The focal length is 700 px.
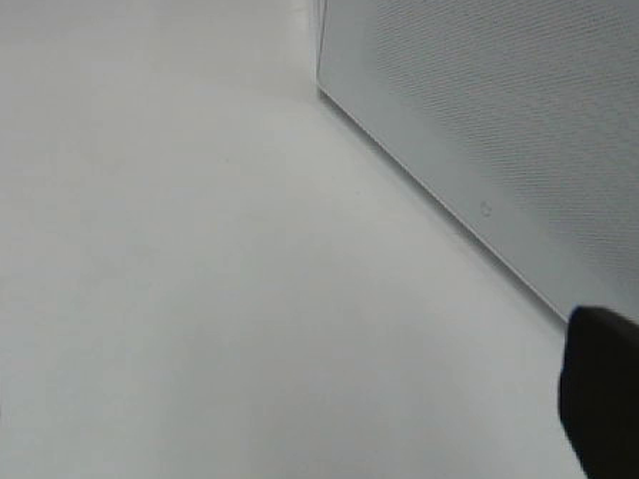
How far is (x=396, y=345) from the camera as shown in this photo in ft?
1.277

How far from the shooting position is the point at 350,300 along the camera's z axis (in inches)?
15.92

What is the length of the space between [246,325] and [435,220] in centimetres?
13.6

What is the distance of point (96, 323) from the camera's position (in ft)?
1.255

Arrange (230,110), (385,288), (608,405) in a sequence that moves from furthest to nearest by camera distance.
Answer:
1. (230,110)
2. (385,288)
3. (608,405)

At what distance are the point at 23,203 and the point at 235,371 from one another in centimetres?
17.5

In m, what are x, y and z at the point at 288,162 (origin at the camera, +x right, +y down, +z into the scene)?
(-0.021, -0.052, 0.469)

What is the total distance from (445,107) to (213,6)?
26.9 cm

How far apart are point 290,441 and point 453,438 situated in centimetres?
8.0

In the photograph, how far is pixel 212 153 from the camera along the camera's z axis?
46.8cm

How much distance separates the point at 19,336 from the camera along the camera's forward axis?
373mm

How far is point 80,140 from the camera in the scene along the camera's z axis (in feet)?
1.533

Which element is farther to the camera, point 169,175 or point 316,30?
point 316,30

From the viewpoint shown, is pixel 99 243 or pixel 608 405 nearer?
pixel 608 405

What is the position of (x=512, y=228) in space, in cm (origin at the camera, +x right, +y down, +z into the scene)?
(10.2, -0.6, 38.0)

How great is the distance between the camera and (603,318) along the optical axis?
117mm

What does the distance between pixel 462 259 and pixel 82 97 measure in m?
0.287

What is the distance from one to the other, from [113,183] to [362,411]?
0.694ft

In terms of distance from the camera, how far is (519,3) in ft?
1.021

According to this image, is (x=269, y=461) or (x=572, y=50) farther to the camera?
(x=269, y=461)

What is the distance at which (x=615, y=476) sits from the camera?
112 mm

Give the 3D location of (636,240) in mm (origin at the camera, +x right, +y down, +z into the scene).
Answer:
(131, 0, 302)

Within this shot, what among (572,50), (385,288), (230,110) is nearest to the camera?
(572,50)
